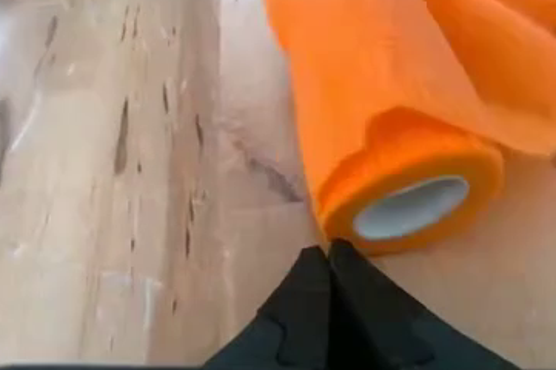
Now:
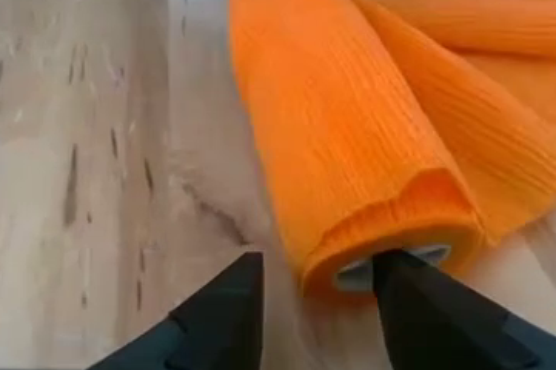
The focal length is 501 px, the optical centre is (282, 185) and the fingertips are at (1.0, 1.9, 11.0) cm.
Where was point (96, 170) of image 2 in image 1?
[147, 123]
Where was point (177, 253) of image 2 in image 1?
[226, 205]
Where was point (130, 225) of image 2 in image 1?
[179, 176]
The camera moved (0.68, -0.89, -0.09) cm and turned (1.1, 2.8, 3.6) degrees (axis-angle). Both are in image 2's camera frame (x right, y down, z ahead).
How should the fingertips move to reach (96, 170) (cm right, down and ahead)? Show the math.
In image 1: (147, 123)
Lens distortion: small
Without the rotation = (147, 123) rotated by (-1.1, -2.8, -3.6) degrees = (117, 141)
Shift in y = 141 − 170 = -29 px
Pixels from centre = 141 − 185 = -44 px
Depth = (focal length × move down − pixels from centre × move ahead) ÷ shift = (501 × (-0.89) − (-44) × (-0.09)) ÷ (-29) = (-445.89 − 3.96) ÷ (-29) = -449.85 ÷ (-29) = 15.5 cm
Right of the camera = (x − centre x) × depth ÷ focal length = (96 − 282) × 15.5 ÷ 501 = -5.8 cm
Down from the camera = (y − centre y) × depth ÷ focal length = (170 − 185) × 15.5 ÷ 501 = -0.5 cm
From the fingertips = (right, down, depth) − fingertips = (-5.8, -0.5, 15.5) − (1.0, 1.9, 11.0) = (-6.8, -2.4, 4.5) cm
Between the fingers? no
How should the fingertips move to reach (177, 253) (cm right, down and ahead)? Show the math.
In image 1: (226, 205)
Lens distortion: small
Without the rotation = (226, 205) rotated by (-1.1, -2.8, -3.6) degrees = (203, 219)
Shift in y = 219 − 253 = -34 px
Pixels from centre = 219 − 185 = 34 px
Depth = (focal length × move down − pixels from centre × move ahead) ÷ shift = (501 × (-0.89) − 34 × (-0.09)) ÷ (-34) = (-445.89 − (-3.06)) ÷ (-34) = -442.83 ÷ (-34) = 13.0 cm
Right of the camera = (x − centre x) × depth ÷ focal length = (177 − 282) × 13.0 ÷ 501 = -2.7 cm
Down from the camera = (y − centre y) × depth ÷ focal length = (253 − 185) × 13.0 ÷ 501 = 1.8 cm
From the fingertips = (right, down, depth) − fingertips = (-2.7, 1.8, 13.0) − (1.0, 1.9, 11.0) = (-3.7, -0.1, 2.0) cm
Between the fingers? no
